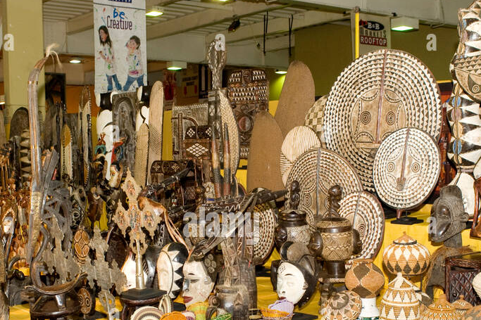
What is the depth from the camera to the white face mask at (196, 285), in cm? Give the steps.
Opposite edges: (194, 260), (194, 303)
Physical size across the line of sight: about 24.2 cm
Size in pixels = 303 - 260 = 43 px
Focal length: about 690 px
Distance = focal length * physical size / size in pixels = 690 * 24.2 / 43 = 388.3 cm
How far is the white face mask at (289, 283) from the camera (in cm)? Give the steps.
Opposite edges: (291, 263), (291, 302)
Physical size across the line of sight: about 21.9 cm
Size in pixels = 302 - 263 = 39 px
Distance = focal length * physical size / size in pixels = 690 * 21.9 / 39 = 387.5 cm
